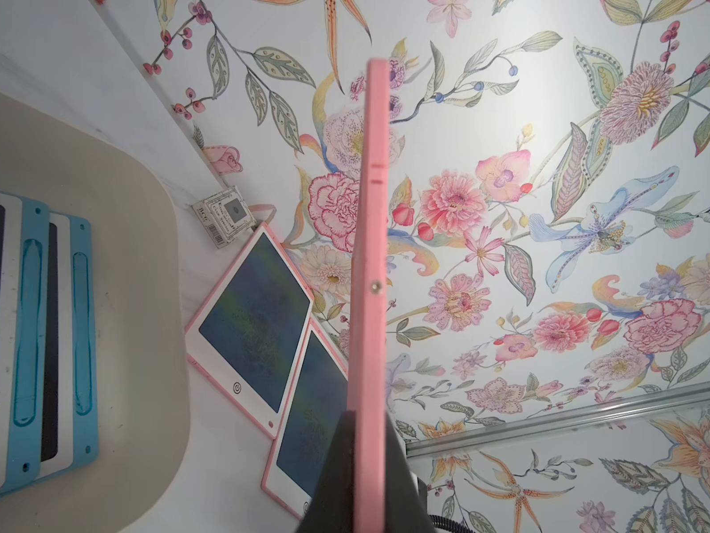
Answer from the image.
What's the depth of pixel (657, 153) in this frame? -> ~44.6 centimeters
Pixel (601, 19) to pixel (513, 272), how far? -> ~37.8 centimeters
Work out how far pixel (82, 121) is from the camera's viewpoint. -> ~31.3 centimeters
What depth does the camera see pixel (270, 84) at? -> ~43.9 centimeters
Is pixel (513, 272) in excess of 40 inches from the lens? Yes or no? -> No
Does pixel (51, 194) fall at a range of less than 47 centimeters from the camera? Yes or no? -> Yes
